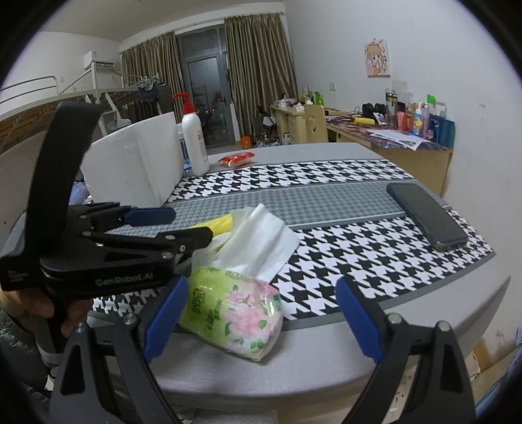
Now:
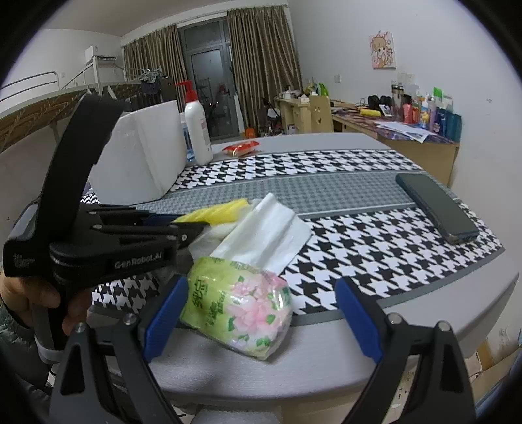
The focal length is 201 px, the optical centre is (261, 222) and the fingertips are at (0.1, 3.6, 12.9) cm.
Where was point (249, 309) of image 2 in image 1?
[243, 315]
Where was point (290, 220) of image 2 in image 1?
[280, 230]
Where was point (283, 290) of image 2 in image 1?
[274, 297]
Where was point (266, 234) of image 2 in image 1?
[258, 244]
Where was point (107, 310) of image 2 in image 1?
[108, 315]
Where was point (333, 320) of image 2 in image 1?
[323, 325]
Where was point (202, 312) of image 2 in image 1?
[200, 318]
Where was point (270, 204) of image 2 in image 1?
[261, 214]
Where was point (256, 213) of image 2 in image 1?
[248, 224]
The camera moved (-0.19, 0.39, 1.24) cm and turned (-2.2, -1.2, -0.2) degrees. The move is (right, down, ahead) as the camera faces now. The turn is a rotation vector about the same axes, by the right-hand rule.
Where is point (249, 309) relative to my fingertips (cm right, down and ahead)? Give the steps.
Match in image 1: (243, 315)
Lens distortion: small
Corrected for the turn = (243, 315) rotated by (2.2, 1.2, 0.2) degrees = (247, 306)
Parallax in y = 306 − 309 = -3 px, too small to triangulate
Depth ≈ 11.0 cm
Right of the camera ≈ -0.7 cm
Down from the camera ≈ 5.1 cm
From the fingertips = (right, down, depth) − fingertips = (-0.7, 5.1, 11.0) − (0.1, 3.6, 12.9) = (-0.8, 1.5, -1.9) cm
Between the fingers? yes
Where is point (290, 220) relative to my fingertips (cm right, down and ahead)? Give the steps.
Match in image 1: (280, 230)
Lens distortion: small
Corrected for the turn = (280, 230) rotated by (2.2, 1.2, 0.2) degrees = (284, 222)
Parallax in x = 284 − 290 = -6 px, too small to triangulate
Depth ≈ 19.8 cm
Right of the camera = (x − centre x) × depth / focal length = (290 − 261) × 19.8 / 201 = 2.9 cm
Down from the camera = (y − centre y) × depth / focal length = (220 − 222) × 19.8 / 201 = -0.2 cm
From the fingertips = (right, down, depth) − fingertips = (2.9, -0.2, 19.8) − (0.1, 3.6, 12.9) = (2.8, -3.8, 6.9) cm
Between the fingers? no
